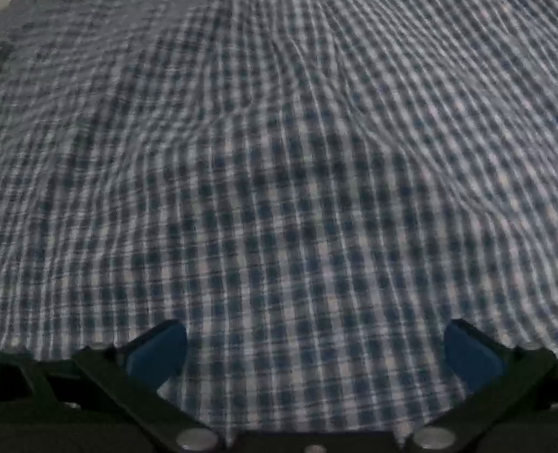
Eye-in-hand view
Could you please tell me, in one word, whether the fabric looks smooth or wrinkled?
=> Wrinkled
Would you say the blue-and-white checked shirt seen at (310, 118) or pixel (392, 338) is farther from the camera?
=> the blue-and-white checked shirt seen at (310, 118)
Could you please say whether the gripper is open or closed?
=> The gripper is open, with its two fingers spread well apart.
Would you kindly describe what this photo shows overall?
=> A piece of cloth with a small dark blue and pale grey or white checked pattern fills nearly the whole view, with soft folds running through it. At the bottom edge are the black arms of a gripper with blue pads at their tips.
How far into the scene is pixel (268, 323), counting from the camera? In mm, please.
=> 136 millimetres
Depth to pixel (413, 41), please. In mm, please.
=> 201 millimetres
